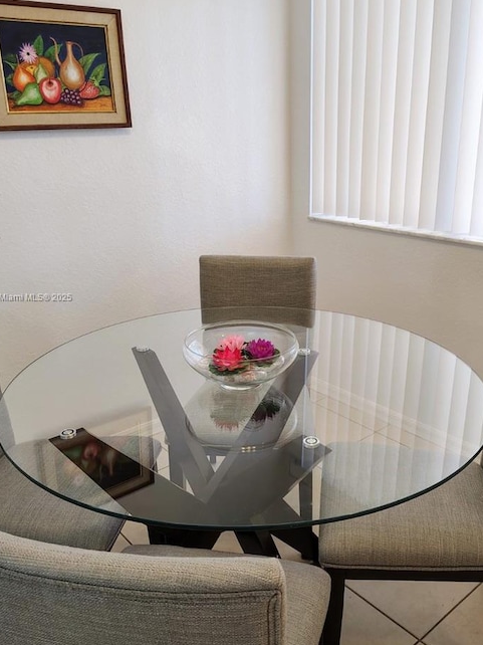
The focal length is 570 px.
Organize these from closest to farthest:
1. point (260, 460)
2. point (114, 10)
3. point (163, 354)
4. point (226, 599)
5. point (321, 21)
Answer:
point (226, 599)
point (260, 460)
point (163, 354)
point (114, 10)
point (321, 21)

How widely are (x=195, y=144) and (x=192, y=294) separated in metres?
0.74

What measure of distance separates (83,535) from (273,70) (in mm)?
2361

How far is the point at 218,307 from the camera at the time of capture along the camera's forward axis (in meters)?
2.34

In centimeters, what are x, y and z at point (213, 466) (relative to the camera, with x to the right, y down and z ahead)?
(-7, 34, 136)

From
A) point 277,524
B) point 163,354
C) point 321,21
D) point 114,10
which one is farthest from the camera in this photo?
point 321,21

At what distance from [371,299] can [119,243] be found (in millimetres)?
1246

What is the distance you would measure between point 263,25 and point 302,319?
5.23 ft

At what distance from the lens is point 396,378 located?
1785 millimetres

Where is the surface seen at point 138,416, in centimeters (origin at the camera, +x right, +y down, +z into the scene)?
(-28, 26, 159)

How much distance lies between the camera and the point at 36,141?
7.48 ft

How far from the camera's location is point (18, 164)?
2264mm

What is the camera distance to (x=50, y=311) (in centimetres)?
249

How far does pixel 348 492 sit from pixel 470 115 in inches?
66.0

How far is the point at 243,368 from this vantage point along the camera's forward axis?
157 centimetres

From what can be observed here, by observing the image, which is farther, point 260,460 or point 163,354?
point 163,354

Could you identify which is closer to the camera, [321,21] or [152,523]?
[152,523]

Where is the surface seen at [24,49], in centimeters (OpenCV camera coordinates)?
(-82, -103, 214)

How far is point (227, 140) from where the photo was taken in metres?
2.80

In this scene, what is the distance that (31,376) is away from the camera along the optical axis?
1.78 metres

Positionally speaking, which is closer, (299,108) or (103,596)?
(103,596)

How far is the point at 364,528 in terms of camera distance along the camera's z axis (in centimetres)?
143

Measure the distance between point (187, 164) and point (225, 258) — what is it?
2.05ft
